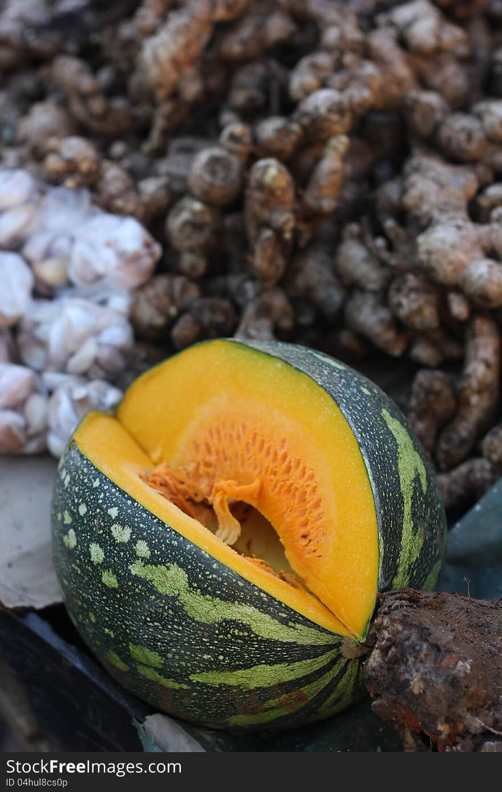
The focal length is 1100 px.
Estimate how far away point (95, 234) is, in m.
0.722
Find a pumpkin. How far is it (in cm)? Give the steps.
Position in the image: (243, 533)
Edges: (135, 692), (353, 371)
Apparent span = √((353 − 135)² + (692 − 371)²) = 388 px
Actual span ≈ 18.5 cm
Depth = focal length × actual span / apparent span = 1100 × 18.5 / 388 = 52.4 cm
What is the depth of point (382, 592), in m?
0.498
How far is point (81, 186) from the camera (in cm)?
75.8
